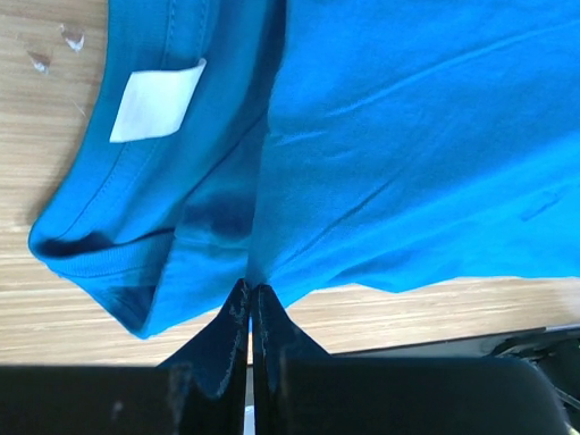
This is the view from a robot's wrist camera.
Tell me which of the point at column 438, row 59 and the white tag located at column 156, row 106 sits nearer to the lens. The white tag located at column 156, row 106
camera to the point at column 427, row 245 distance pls 23.9 centimetres
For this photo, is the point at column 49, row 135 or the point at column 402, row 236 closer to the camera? The point at column 49, row 135
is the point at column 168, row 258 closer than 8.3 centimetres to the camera No
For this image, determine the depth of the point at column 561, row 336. 50.8 centimetres
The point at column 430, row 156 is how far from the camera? 18.2 centimetres
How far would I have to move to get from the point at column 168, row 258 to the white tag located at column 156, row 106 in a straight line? 7.5 centimetres
